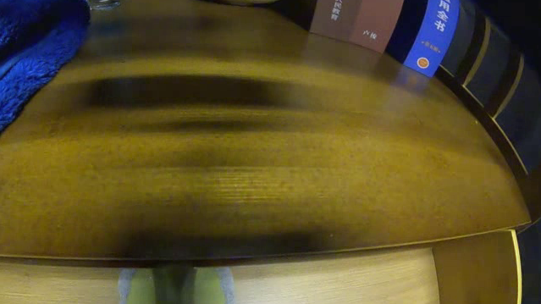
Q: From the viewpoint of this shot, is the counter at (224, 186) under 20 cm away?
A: yes
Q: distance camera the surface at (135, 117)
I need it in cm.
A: 9.5 cm
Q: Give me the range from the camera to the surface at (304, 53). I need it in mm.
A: 164 mm
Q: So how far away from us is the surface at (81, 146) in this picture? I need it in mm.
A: 80 mm
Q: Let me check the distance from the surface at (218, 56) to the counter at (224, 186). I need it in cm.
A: 9.1 cm
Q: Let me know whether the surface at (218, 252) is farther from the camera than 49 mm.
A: yes
